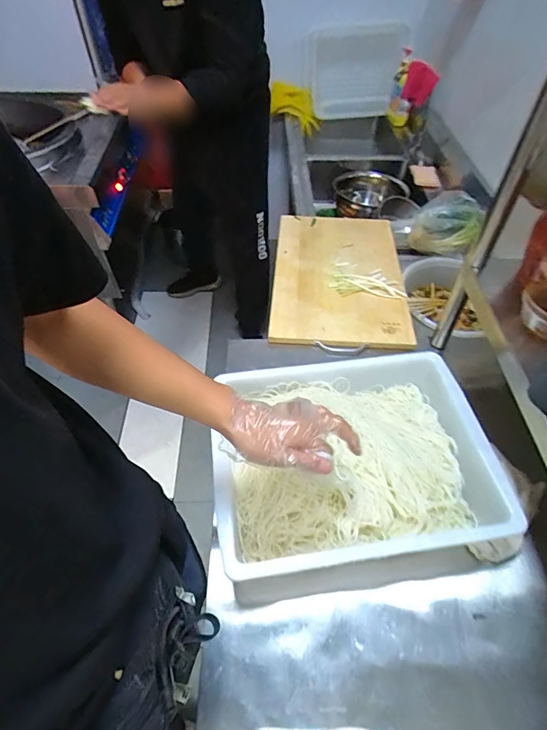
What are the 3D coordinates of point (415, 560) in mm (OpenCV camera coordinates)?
(245, 338, 676)

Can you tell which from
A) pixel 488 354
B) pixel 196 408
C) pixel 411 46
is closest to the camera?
pixel 196 408

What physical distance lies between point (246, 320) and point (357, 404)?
1469mm

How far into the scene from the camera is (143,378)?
0.443 metres

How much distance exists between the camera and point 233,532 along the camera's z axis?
565mm

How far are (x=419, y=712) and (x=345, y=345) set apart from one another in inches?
26.06

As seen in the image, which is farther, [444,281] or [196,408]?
[444,281]

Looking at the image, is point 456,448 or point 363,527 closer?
point 363,527

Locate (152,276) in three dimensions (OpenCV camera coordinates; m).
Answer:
(-0.701, -0.511, 2.308)

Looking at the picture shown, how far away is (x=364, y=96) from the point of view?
2.064 meters

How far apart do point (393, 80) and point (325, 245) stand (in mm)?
1193

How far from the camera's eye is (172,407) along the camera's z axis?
0.468m

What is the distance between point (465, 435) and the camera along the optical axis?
0.683 meters

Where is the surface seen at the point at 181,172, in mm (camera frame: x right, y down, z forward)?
(-408, -849, 1770)

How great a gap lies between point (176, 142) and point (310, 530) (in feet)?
5.295

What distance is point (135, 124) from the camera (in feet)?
6.011

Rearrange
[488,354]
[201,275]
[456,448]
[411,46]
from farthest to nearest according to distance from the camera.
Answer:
1. [201,275]
2. [411,46]
3. [488,354]
4. [456,448]

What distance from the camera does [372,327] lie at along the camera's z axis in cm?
95.0

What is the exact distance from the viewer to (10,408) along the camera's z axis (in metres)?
0.327

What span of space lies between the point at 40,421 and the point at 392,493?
508 millimetres

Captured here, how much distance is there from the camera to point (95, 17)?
173.5 centimetres

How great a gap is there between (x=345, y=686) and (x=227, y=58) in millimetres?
1436
